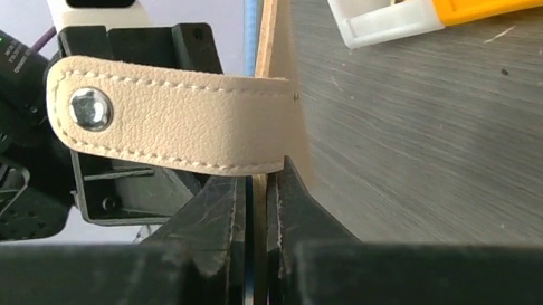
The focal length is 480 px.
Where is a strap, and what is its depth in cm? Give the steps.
Location: (199, 123)
Edges: (47, 104), (288, 131)
Apparent span = sqrt((288 - 47)^2 + (131 - 104)^2) = 243 px
Real span ≈ 5.2 cm
Distance from the camera = focal length * real span / apparent span = 480 * 5.2 / 243 = 10.3 cm
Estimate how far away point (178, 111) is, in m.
0.101
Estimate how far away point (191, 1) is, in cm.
76.3
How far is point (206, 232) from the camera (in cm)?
8.3
